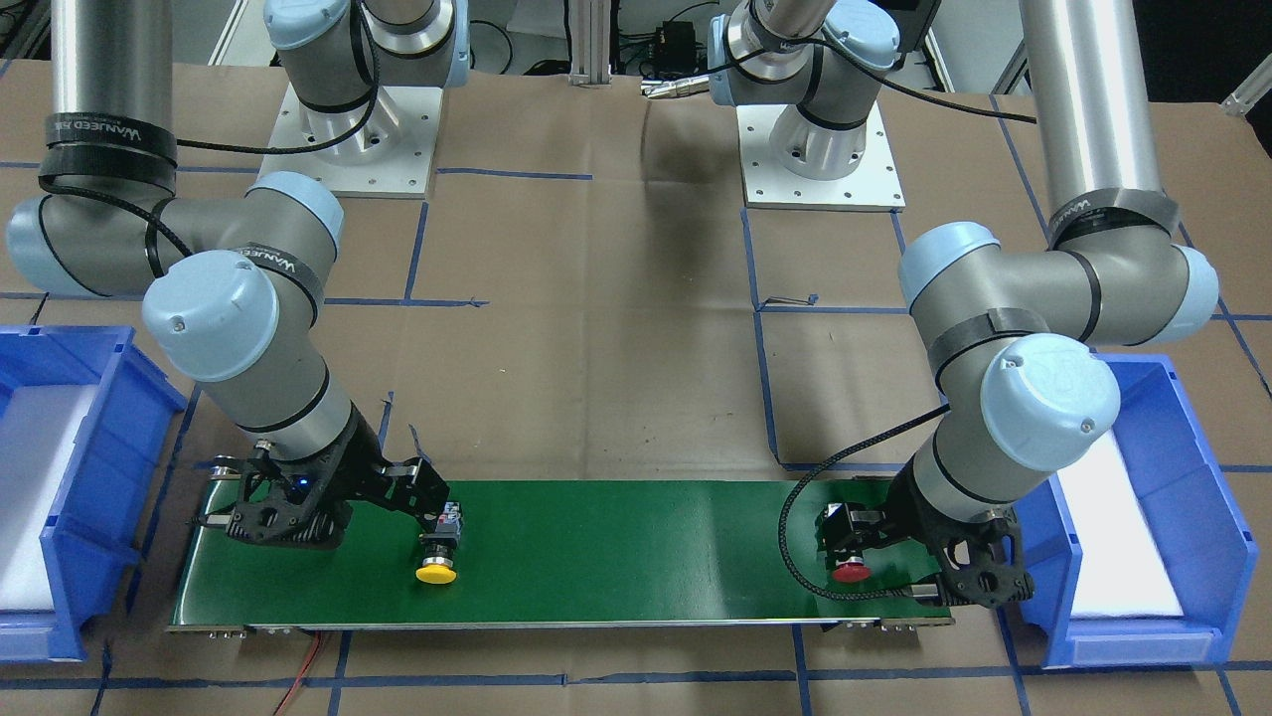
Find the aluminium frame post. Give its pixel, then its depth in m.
(590, 21), 1.089 m
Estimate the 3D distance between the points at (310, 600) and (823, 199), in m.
0.88
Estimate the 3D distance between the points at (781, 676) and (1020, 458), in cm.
42.3
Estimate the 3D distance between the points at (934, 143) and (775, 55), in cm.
45.4
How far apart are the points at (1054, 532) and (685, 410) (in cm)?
43.2
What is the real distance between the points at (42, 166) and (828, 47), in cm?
116.7
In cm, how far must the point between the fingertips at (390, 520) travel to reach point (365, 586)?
8.5
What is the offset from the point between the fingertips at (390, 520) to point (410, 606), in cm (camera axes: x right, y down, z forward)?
1.6, 8.9, 1.4
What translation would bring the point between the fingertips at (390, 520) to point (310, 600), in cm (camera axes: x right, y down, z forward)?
-8.4, 8.3, 1.2
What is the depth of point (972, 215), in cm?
109.7
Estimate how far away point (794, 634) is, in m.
0.77
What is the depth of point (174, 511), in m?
0.80
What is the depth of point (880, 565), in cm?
74.1
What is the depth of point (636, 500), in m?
0.76
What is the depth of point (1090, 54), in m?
0.52
